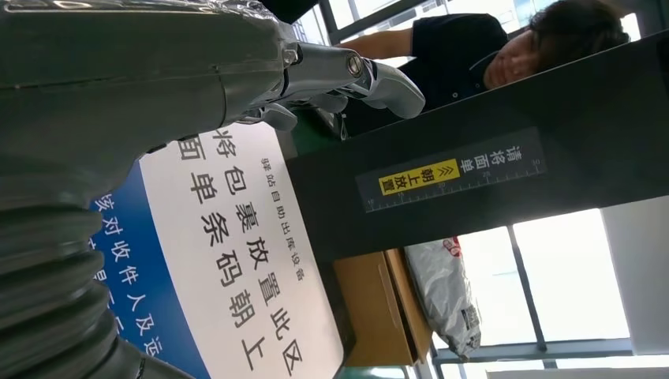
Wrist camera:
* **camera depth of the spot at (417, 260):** 51.1 cm
